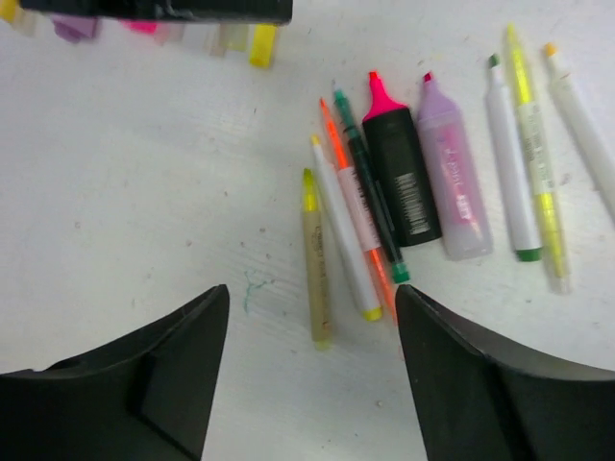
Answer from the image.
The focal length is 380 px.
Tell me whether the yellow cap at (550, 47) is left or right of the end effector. right
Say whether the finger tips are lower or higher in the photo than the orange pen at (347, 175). lower
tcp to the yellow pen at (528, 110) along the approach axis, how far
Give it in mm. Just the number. 94
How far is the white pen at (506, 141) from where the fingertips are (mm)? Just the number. 131
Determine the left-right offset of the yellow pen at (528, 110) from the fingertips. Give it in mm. 113 to the right
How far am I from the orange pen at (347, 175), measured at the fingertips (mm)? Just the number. 85
